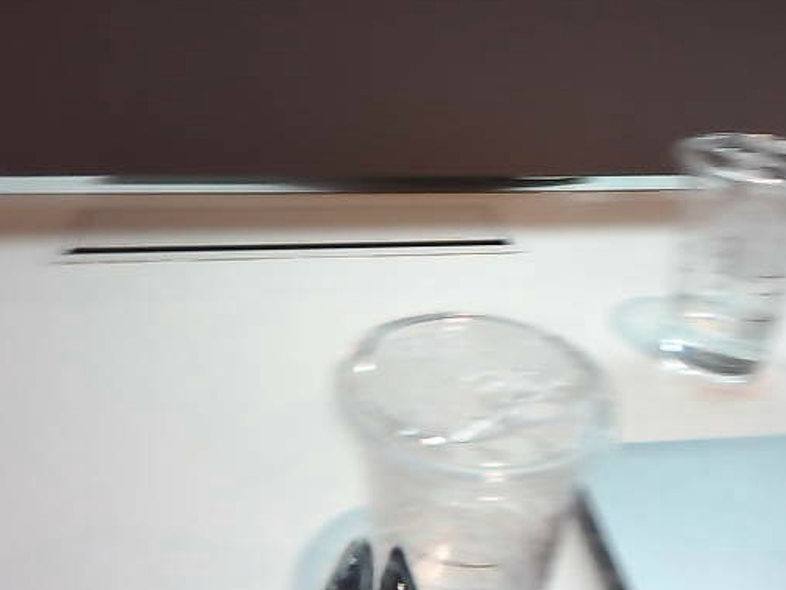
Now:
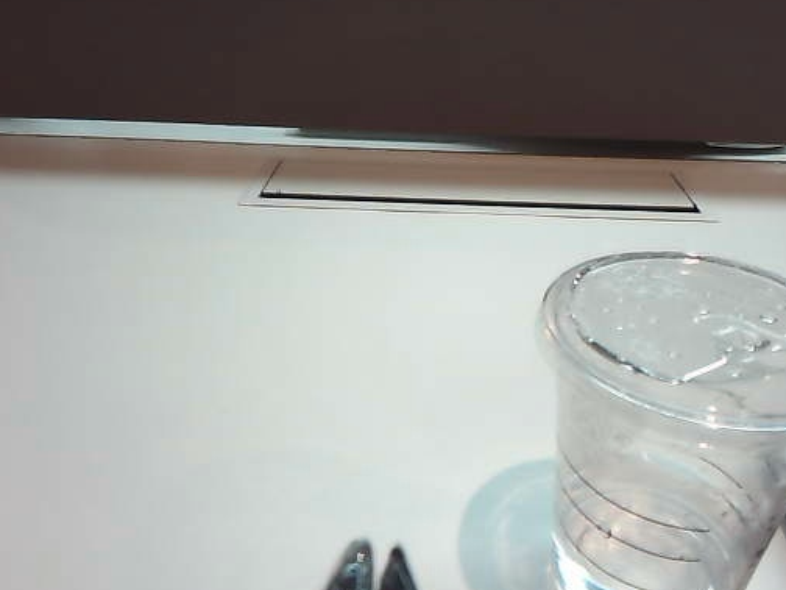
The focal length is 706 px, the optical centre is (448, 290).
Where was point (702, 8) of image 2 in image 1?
[496, 57]
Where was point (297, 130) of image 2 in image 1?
[104, 179]
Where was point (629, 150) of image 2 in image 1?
[444, 186]
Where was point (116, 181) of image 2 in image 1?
out of view
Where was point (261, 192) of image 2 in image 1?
[70, 248]
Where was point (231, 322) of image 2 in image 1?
[35, 398]
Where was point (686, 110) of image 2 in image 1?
[492, 148]
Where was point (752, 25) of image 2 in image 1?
[541, 72]
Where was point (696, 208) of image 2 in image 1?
[503, 240]
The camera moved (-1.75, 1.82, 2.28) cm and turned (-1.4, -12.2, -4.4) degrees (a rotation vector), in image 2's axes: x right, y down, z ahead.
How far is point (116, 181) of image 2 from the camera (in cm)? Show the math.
In image 1: out of view, so can't triangulate
Depth by eye ≈ 63.9 cm
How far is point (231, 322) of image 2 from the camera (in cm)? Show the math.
In image 1: (35, 398)
Lens distortion: small
Without the rotation = (35, 398) rotated by (1.4, 12.2, 4.4) degrees = (212, 348)
Shift in y = 348 − 322 = 26 px
Pixels from centre = 348 − 290 = 58 px
Depth = (focal length × move down − pixels from centre × move ahead) / shift = (706 × 1.82 − 58 × 2.28) / 26 = (1284.92 − 132.24) / 26 = 1152.68 / 26 = 44.3 cm
